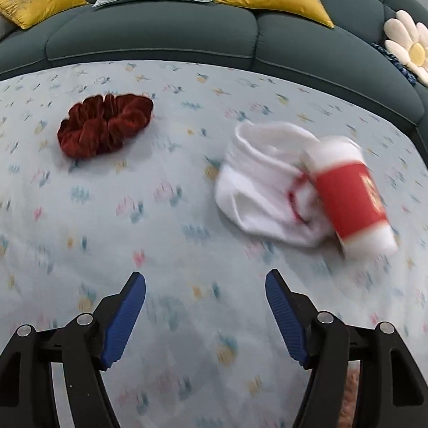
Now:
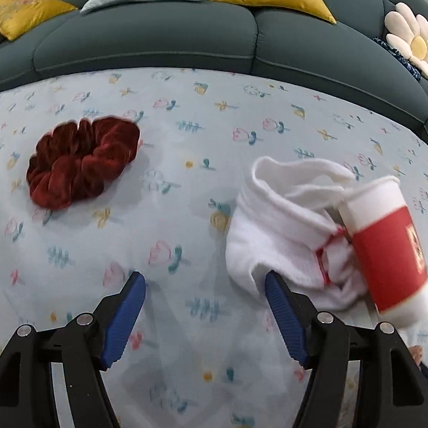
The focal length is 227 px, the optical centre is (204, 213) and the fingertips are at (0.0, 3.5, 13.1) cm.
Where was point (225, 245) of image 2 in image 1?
[215, 187]
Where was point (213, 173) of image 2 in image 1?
[208, 140]
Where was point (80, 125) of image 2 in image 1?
[105, 98]
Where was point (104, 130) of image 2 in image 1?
[125, 102]
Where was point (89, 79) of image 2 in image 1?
[107, 67]
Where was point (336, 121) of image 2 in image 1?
[316, 108]
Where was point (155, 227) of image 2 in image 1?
[161, 174]
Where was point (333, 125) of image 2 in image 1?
[312, 111]
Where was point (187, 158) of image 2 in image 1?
[189, 128]
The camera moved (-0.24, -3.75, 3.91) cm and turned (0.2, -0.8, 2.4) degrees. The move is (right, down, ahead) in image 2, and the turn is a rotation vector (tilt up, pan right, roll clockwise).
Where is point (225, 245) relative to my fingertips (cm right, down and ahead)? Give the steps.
Same point in image 1: (215, 187)
Lens distortion: small
With the camera's turn undone = (215, 187) rotated by (-0.2, 0.8, -2.4) degrees = (217, 187)
Disparity in y = 187 − 245 = -58 px
Pixels from centre = 187 − 213 = -26 px
Depth = (focal length × move down − pixels from centre × move ahead) ÷ disparity = (227 × (-3.75) − (-26) × 3.91) ÷ (-58) = (-851.25 − (-101.66)) ÷ (-58) = -749.59 ÷ (-58) = 12.9 cm
Right of the camera = (x − centre x) × depth ÷ focal length = (225 − 204) × 12.9 ÷ 227 = 1.2 cm
Down from the camera = (y − centre y) × depth ÷ focal length = (245 − 213) × 12.9 ÷ 227 = 1.8 cm
Offset = (right, down, depth) − fingertips = (1.2, 1.8, 12.9) − (0.0, 3.5, 13.1) = (1.2, -1.7, -0.2) cm
Would the fingertips close on that exact spot? maybe
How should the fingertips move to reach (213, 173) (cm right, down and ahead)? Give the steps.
Same point in image 1: (208, 140)
Lens distortion: too large to triangulate
Depth ≈ 15.4 cm
Right of the camera = (x − centre x) × depth ÷ focal length = (213 − 204) × 15.4 ÷ 227 = 0.6 cm
Down from the camera = (y − centre y) × depth ÷ focal length = (173 − 213) × 15.4 ÷ 227 = -2.7 cm
Offset = (right, down, depth) − fingertips = (0.6, -2.7, 15.4) − (0.0, 3.5, 13.1) = (0.6, -6.2, 2.3) cm
Would the fingertips close on that exact spot? no
